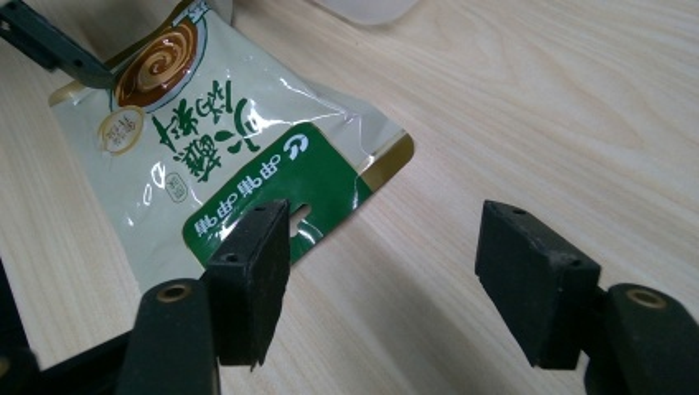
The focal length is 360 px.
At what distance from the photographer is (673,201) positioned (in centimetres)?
13.1

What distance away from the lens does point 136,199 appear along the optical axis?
0.559 ft

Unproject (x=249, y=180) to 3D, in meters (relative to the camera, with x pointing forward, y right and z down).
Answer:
(0.160, -0.044, -0.008)

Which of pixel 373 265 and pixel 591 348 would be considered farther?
pixel 373 265

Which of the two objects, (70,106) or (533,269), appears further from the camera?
(70,106)

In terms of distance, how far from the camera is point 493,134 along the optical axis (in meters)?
0.16

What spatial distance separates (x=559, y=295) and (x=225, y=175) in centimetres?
14.1

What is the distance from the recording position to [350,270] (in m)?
0.14

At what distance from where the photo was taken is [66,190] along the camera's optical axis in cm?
18.2

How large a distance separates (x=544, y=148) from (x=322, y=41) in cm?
12.7

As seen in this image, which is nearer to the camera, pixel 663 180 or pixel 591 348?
pixel 591 348

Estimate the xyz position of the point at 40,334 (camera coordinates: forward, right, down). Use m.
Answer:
(0.151, -0.131, 0.059)

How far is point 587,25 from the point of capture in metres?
0.17

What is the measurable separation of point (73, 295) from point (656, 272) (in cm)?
23.1

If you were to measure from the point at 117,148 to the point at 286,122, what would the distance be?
8.9 cm

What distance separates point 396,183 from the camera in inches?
6.05

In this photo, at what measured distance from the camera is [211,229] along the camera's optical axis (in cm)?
15.6
